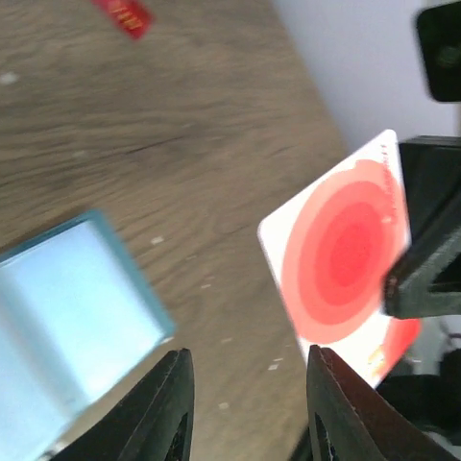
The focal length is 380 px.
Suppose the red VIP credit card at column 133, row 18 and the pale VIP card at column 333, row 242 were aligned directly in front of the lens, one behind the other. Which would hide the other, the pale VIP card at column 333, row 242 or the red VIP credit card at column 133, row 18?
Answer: the pale VIP card
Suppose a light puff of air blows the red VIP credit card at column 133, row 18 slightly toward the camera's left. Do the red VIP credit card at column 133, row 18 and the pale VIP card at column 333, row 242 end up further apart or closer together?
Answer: further apart
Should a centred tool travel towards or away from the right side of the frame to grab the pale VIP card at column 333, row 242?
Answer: towards
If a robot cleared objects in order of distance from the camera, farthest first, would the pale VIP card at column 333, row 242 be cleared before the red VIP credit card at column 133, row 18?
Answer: no
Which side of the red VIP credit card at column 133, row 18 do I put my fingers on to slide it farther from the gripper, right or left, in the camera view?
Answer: right
